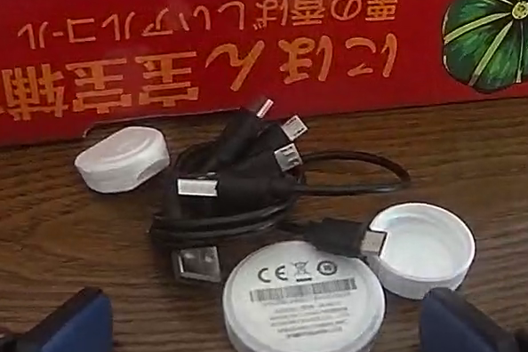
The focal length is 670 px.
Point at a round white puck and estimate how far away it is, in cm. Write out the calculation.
Pixel: (302, 310)
Edges: (224, 287), (374, 338)
Apparent span = √((374 − 224)² + (338 − 287)²) = 158 px
True span ≈ 4.0 cm
Depth = focal length × true span ÷ apparent span = 670 × 4.0 ÷ 158 = 17.0 cm
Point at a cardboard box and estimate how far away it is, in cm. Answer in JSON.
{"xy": [30, 50], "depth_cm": 19.7}
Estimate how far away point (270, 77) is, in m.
0.22
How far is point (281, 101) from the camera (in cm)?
23.1
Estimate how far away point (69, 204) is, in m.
0.20
